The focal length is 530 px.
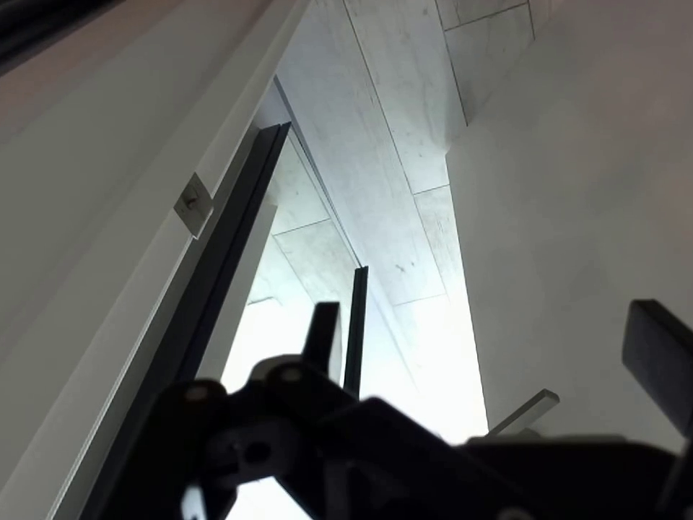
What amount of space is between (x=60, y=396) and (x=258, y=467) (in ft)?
0.69

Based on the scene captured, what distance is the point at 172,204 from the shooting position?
41.3 cm

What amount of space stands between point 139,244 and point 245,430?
284 mm

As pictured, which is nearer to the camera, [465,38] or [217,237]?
[217,237]

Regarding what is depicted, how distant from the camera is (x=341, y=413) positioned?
9.6 centimetres

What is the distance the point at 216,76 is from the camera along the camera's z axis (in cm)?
56.2

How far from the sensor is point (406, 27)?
4.039ft

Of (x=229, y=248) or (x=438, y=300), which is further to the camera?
(x=438, y=300)

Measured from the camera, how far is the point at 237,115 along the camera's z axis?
22.84 inches

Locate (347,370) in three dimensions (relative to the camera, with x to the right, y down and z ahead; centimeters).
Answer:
(0.3, 22.1, 106.3)

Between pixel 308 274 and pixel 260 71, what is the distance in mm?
1083

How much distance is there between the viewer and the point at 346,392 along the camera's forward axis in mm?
108

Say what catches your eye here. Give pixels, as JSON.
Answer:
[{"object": "lever", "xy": [525, 413]}]

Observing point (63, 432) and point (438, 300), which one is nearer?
point (63, 432)

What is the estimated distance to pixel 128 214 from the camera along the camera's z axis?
1.214ft

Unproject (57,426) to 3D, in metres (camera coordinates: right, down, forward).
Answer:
(-0.149, 0.086, 0.285)

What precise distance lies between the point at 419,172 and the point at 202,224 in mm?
1073

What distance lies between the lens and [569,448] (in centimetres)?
9.3
